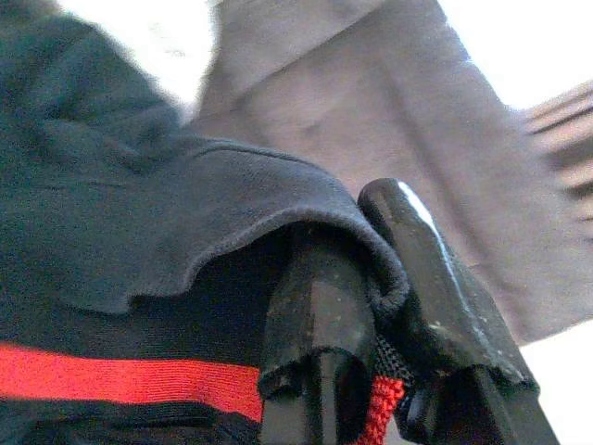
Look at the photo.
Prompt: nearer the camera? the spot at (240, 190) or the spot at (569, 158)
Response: The spot at (240, 190)

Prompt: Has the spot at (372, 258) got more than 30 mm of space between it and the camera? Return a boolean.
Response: True

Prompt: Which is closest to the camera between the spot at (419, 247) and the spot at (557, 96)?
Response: The spot at (419, 247)

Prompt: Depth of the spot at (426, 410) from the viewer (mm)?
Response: 59 mm

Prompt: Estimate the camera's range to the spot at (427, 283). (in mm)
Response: 60 mm

